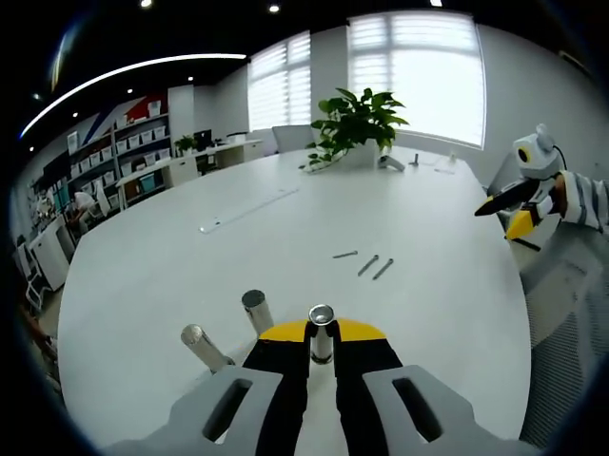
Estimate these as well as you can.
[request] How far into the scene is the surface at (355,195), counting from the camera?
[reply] approximately 520 millimetres
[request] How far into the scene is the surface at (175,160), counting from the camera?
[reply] approximately 2146 millimetres
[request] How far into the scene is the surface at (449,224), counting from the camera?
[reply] approximately 373 millimetres
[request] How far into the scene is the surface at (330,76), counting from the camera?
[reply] approximately 2211 millimetres
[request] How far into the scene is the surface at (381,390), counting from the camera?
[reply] approximately 46 millimetres
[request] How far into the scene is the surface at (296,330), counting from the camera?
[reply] approximately 93 millimetres
